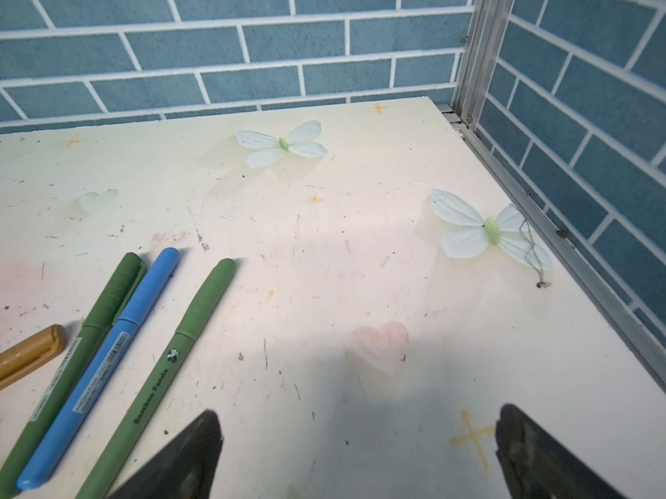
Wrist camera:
Query: How far in front of the tool tip does the tan pen sit along the approach axis, ignoring sideways offset? (in meters)
Result: 0.07
Query: Measure the sideways offset of the tan pen from the jaws. (in meters)
Result: 0.19 left
